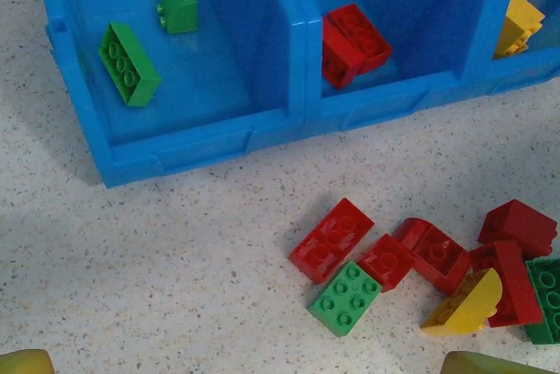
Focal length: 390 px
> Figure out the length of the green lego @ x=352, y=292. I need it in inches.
It's about 1.9 in long.
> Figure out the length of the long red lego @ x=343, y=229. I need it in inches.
It's about 2.6 in long.
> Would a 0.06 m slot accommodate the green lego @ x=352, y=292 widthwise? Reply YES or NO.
YES
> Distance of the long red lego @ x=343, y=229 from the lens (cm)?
Around 30.0 cm.
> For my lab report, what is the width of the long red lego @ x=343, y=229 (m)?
Around 0.031 m across.
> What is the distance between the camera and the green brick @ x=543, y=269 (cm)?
Around 31.7 cm.
